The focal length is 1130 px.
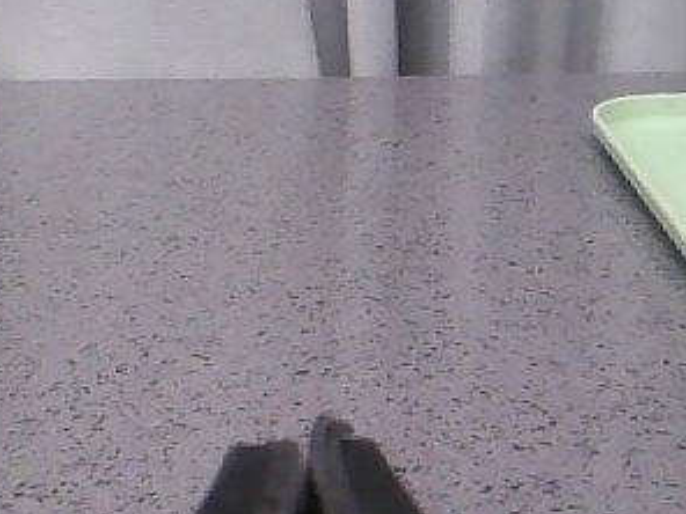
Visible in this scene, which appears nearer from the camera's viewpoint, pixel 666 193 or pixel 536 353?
pixel 536 353

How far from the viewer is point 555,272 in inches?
15.32

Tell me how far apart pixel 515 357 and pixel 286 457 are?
0.738 ft

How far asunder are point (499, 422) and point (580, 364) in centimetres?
4.2

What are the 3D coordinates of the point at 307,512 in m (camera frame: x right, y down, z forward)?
(-0.004, 0.025, 0.110)

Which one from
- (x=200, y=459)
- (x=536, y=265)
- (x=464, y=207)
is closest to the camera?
(x=200, y=459)

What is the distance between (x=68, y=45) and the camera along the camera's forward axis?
638 millimetres

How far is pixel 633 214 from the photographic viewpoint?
1.441 ft

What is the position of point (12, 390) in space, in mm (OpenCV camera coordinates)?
(-93, 38, 319)

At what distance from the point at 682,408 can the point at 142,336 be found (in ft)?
0.52

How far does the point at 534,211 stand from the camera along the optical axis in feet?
1.45

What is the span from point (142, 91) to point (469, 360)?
0.35 meters

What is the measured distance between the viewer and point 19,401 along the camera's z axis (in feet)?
1.02

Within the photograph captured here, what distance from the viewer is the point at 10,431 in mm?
298

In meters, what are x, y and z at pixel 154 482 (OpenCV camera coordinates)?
(-0.046, 0.055, 0.276)

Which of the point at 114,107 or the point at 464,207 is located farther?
the point at 114,107

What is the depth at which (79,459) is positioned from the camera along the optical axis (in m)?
0.28

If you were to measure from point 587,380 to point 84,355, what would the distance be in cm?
14.6

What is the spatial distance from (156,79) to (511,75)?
0.674 feet

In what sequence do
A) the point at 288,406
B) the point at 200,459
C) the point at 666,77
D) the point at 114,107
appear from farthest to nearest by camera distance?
the point at 666,77
the point at 114,107
the point at 288,406
the point at 200,459

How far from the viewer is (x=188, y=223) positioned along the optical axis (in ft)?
1.43

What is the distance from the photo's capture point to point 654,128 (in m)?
0.53
